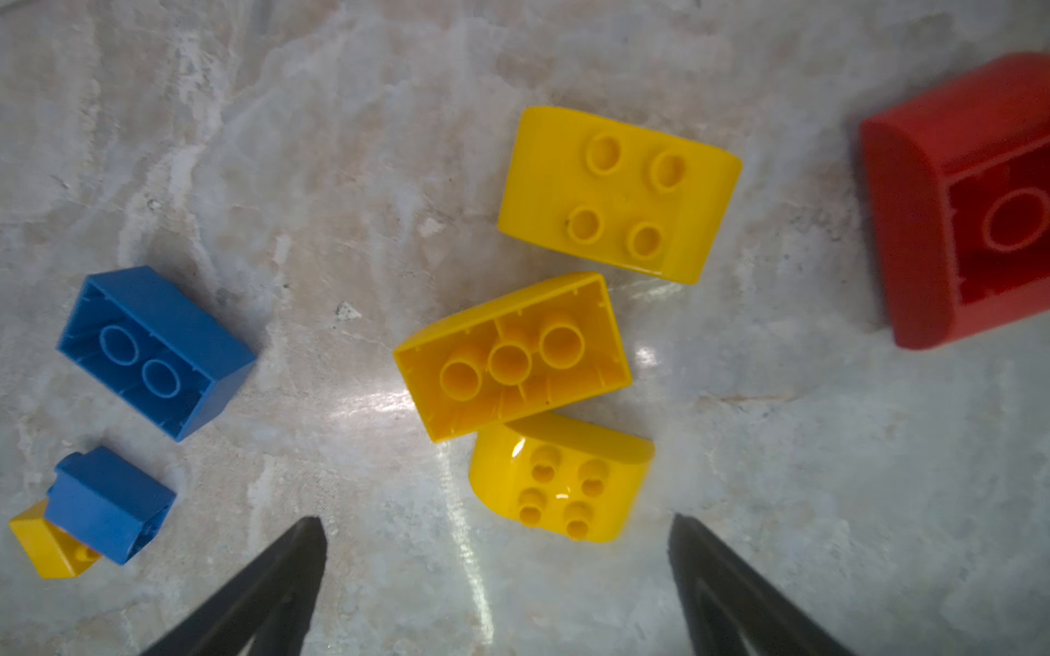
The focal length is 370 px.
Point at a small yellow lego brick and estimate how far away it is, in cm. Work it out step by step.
Pixel: (618, 194)
Endpoints: (510, 166), (720, 221)
Apparent size = sqrt((720 - 510)^2 + (221 - 166)^2) = 217 px
Actual size ≈ 5.9 cm
Depth = focal length * actual size / apparent size = 370 * 5.9 / 217 = 10.1 cm
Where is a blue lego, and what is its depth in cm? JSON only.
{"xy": [140, 338], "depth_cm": 12.1}
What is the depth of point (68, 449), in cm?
16.7
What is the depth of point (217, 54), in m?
0.112
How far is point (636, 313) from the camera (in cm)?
12.2
